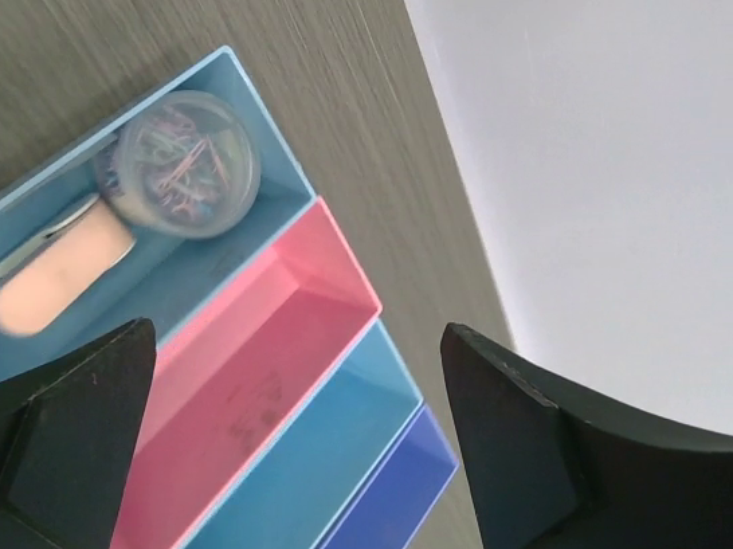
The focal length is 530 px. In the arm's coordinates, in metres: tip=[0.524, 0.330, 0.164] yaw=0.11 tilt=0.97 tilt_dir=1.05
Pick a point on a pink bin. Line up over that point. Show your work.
Pink bin: pixel (239, 372)
Spot straight below the gripper: (114, 273)
Offset right in the picture ≈ 0.060 m
Offset up in the picture ≈ -0.058 m
Picture right, in the arm's axes = (cos(yaw), sin(yaw)) = (cos(0.11), sin(0.11)) = (0.994, 0.110)
Picture up, in the arm's axes = (-sin(yaw), cos(yaw)) = (-0.110, 0.994)
Move = offset right · picture right + offset up · picture up = 0.060 · (0.994, 0.110) + (-0.058) · (-0.110, 0.994) = (0.066, -0.051) m
Target = tip + move = (0.524, 0.330) + (0.066, -0.051) = (0.590, 0.279) m
Length of the move = √(0.066² + (-0.051)²) = 0.083 m
Already lined up (within 0.02 m)? 0.083 ≥ 0.02, so no
